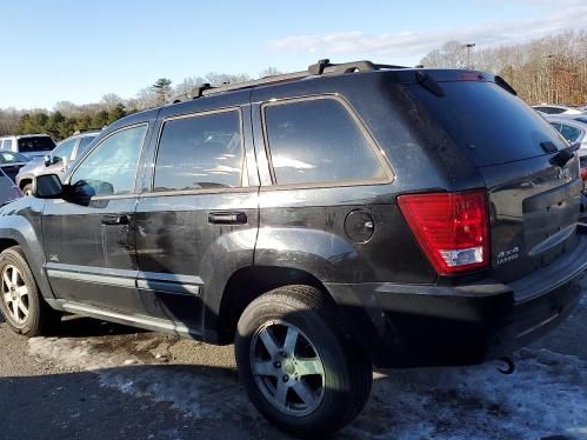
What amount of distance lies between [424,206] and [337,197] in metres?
0.44

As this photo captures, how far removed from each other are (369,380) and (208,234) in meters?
1.24

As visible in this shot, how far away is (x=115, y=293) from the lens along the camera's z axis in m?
4.15

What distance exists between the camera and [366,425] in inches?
128

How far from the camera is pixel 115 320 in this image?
4348 mm

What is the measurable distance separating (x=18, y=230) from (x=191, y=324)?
2.24 m

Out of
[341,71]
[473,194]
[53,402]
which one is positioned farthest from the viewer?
[53,402]

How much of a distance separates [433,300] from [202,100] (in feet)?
6.60

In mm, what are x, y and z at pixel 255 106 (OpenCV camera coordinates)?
(-219, -660, 3357)

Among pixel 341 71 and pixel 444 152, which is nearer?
pixel 444 152

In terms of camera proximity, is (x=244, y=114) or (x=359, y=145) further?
(x=244, y=114)

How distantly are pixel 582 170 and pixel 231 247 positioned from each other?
518 cm

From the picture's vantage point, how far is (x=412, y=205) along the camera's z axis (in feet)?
8.69

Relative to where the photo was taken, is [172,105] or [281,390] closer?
[281,390]

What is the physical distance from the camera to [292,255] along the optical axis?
2.98 metres

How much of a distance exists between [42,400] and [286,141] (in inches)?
96.6

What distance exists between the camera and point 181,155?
3.75 meters

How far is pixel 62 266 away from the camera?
4.55 m

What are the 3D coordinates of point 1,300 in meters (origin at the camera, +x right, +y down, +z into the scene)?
(-2.75, 0.76, 5.37)

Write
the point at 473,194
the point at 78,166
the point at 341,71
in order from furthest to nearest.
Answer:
the point at 78,166 → the point at 341,71 → the point at 473,194

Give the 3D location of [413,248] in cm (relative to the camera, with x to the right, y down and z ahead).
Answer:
(55, 13, 265)

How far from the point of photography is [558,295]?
9.81 feet

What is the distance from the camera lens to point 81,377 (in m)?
4.22
